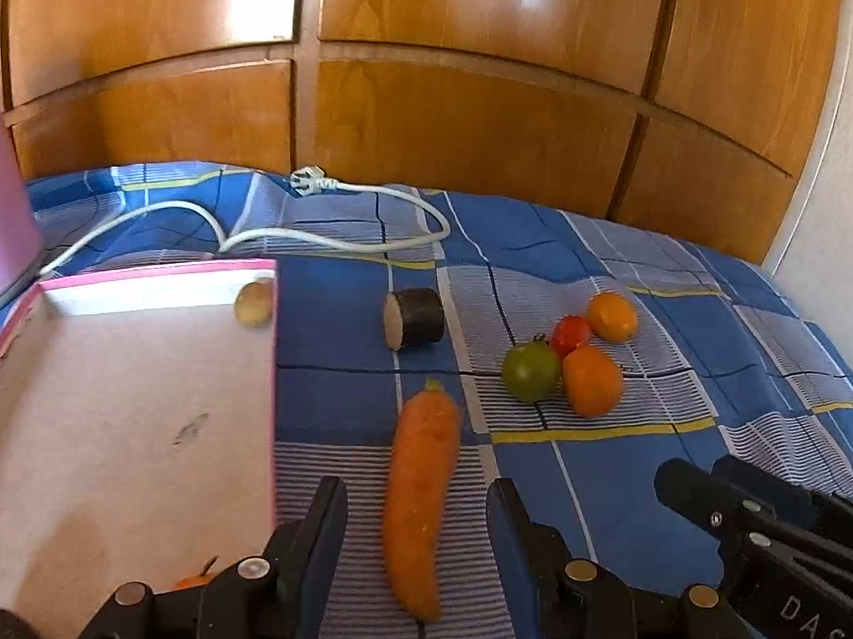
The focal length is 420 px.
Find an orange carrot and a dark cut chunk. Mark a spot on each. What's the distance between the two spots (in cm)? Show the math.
Orange carrot: pixel (422, 496), depth ~ 15.8 cm
Dark cut chunk: pixel (413, 319), depth ~ 23.0 cm
Gap in the image plane ~ 7.7 cm
Depth gap = 23.0 - 15.8 = 7.2 cm
Total distance = sqrt(gap in the image plane**2 + depth gap**2) = sqrt(7.7**2 + 7.2**2) = 10.5 cm
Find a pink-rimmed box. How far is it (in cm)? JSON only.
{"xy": [74, 448], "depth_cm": 15.9}
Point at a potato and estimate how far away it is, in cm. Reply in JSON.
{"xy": [255, 304], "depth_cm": 23.8}
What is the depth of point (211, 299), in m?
0.250
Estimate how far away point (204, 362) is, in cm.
21.5
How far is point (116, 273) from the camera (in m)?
0.224
